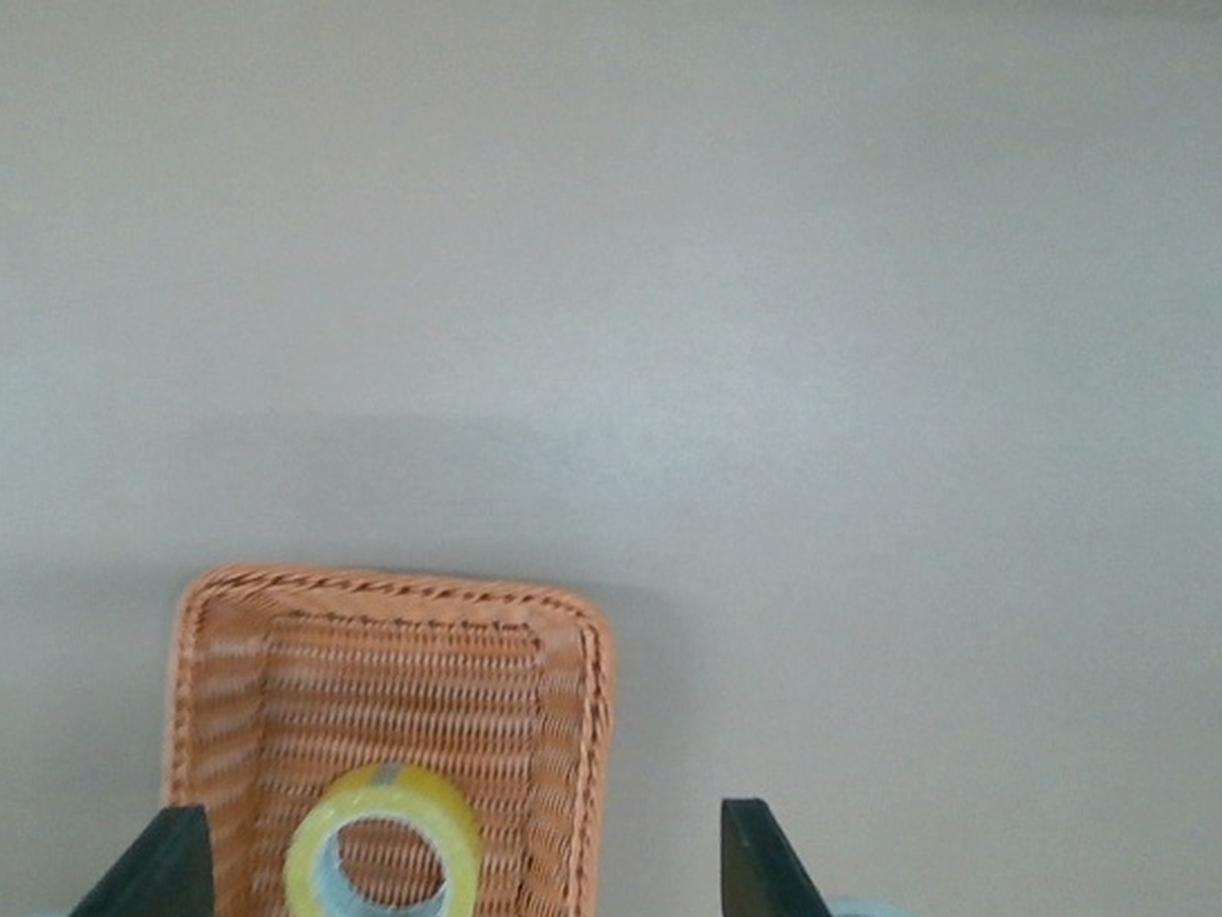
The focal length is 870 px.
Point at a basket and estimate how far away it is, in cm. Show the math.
Position in the image: (310, 675)
Edges: (165, 798), (600, 813)
Apparent size = sqrt((600 - 165)^2 + (813 - 798)^2) = 435 px
Physical size: about 24.2 cm
Distance from the camera = focal length * physical size / apparent size = 870 * 24.2 / 435 = 48.4 cm
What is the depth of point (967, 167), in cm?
52.3
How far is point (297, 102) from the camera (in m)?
0.527
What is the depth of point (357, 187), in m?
0.528
